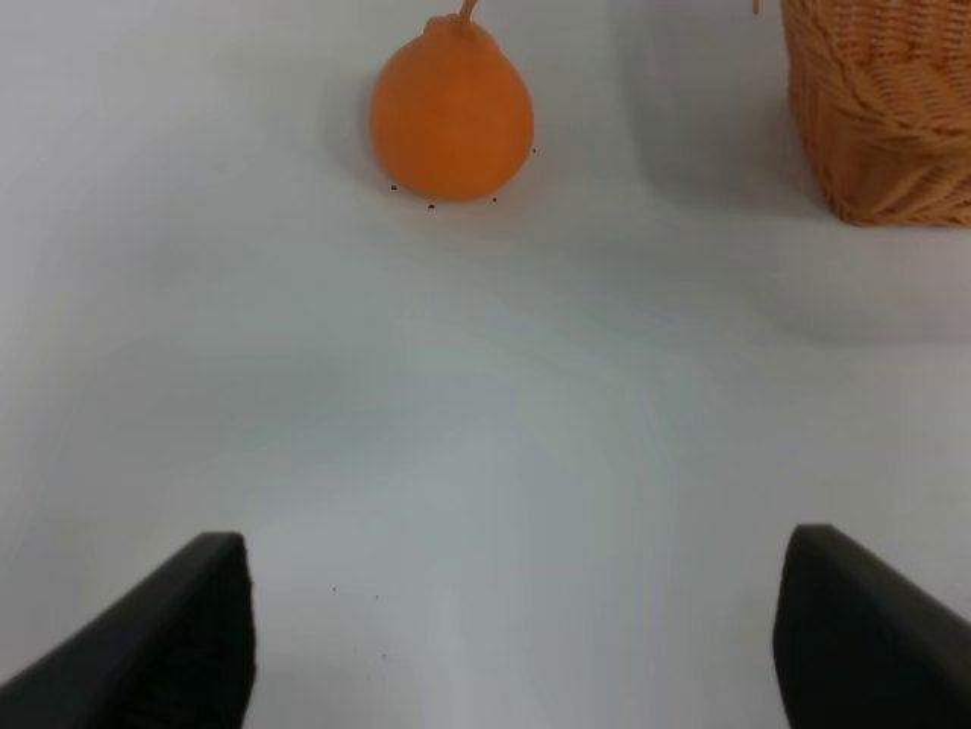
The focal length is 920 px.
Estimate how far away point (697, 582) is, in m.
0.38
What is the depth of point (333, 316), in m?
0.44
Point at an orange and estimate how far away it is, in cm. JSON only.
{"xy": [449, 111], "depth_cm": 43.5}
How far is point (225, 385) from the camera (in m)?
0.42
